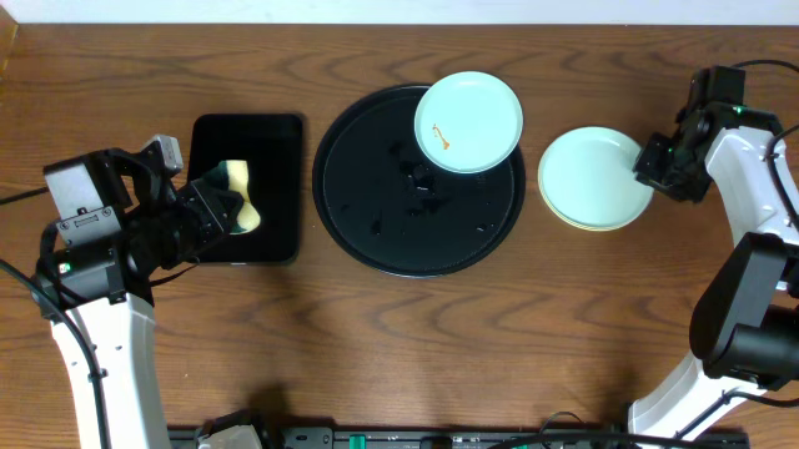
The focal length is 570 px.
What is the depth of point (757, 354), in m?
0.485
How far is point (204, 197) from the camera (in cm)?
59.9
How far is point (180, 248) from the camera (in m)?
0.592
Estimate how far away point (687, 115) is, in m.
0.725
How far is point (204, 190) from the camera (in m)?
0.603
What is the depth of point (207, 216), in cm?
60.2
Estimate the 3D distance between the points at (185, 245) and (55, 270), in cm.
15.1
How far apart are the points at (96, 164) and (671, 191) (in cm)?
71.4
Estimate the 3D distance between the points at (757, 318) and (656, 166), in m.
0.367
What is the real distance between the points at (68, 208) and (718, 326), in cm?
57.5
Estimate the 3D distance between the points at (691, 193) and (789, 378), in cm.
35.2
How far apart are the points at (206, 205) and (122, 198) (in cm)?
8.5
